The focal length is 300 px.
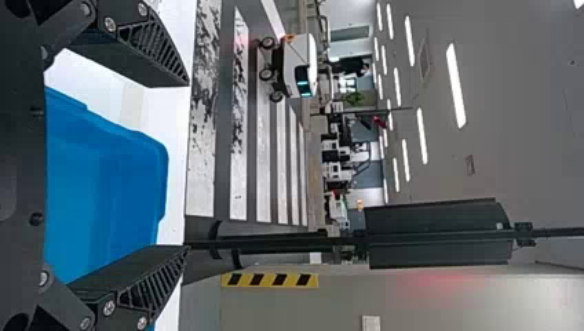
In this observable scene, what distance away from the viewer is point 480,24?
3606 millimetres

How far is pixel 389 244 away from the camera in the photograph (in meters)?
1.580

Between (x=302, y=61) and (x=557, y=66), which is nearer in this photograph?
(x=557, y=66)

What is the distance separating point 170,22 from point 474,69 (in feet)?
13.822

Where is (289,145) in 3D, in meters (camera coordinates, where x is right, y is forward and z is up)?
(-0.125, 5.517, 0.341)

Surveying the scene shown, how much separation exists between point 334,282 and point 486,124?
278.3 centimetres

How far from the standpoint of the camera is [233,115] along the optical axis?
9.749 ft

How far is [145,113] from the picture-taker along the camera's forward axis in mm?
567

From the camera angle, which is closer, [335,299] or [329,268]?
[335,299]

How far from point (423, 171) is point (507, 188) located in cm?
390.2

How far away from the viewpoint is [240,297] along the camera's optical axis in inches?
93.51

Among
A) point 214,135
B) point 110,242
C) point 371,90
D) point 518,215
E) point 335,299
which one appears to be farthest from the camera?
point 371,90

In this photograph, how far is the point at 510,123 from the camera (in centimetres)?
306.4

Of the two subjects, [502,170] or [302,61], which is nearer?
[502,170]

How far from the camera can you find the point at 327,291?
225.4 cm

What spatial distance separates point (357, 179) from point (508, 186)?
27.346 feet

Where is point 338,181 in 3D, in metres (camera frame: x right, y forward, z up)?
(1.446, 10.472, -0.604)

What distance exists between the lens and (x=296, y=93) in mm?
4122

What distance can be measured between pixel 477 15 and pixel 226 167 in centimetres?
356.4

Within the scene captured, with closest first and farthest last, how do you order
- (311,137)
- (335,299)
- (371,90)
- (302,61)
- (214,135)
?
1. (335,299)
2. (214,135)
3. (302,61)
4. (311,137)
5. (371,90)

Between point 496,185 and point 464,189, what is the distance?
3.345ft

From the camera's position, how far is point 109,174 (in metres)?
0.483

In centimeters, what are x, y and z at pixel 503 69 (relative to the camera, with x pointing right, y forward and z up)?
(217.8, 312.4, 99.5)
